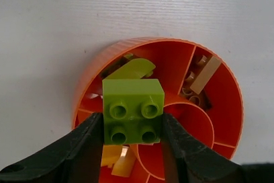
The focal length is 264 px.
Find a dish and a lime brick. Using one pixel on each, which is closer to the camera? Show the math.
Dish: at (230, 116), depth ≈ 24.5 cm
Lime brick: at (133, 111), depth ≈ 13.7 cm
Depths: 13.7 < 24.5
Answer: lime brick
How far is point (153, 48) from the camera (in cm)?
23.9
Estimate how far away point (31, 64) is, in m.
0.27
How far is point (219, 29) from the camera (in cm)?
31.4
